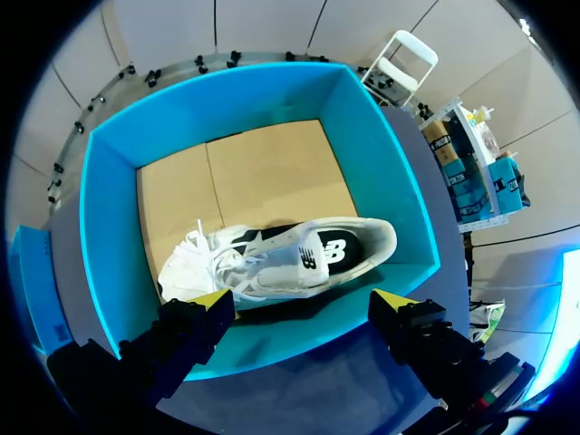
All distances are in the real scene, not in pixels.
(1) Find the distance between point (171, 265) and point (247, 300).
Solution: 4.1 inches
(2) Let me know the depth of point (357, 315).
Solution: Close to 5.9 inches.
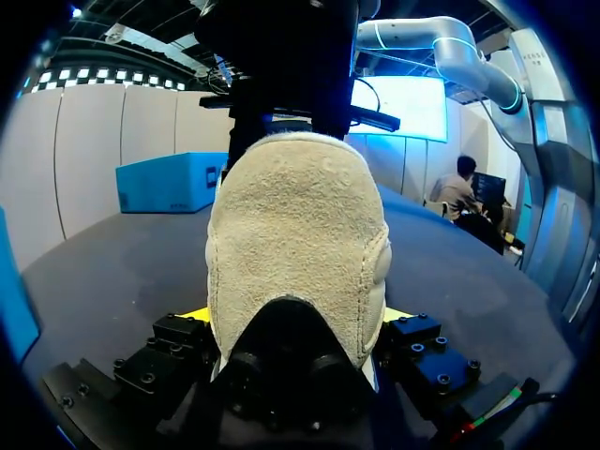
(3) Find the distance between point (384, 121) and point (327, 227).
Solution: 3.4 inches
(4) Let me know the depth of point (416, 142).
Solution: Close to 69.0 inches.
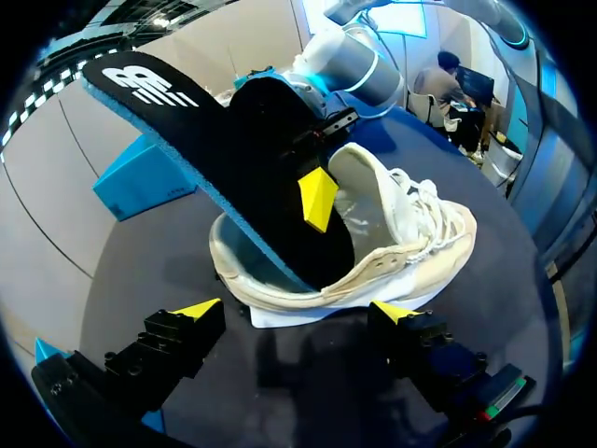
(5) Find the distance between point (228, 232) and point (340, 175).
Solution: 3.7 inches
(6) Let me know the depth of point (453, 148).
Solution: Close to 13.7 inches.
